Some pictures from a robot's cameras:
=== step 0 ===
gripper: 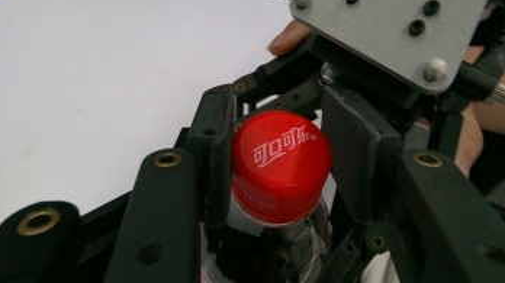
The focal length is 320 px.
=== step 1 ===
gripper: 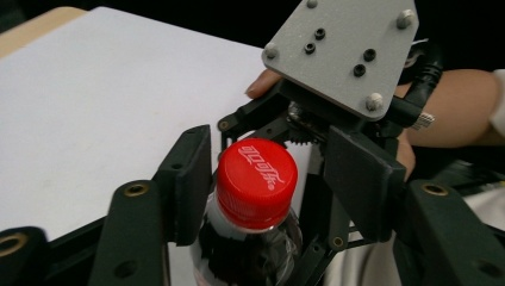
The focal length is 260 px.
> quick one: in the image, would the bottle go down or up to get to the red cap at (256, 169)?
Up
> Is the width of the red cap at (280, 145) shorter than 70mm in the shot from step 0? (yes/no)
Yes
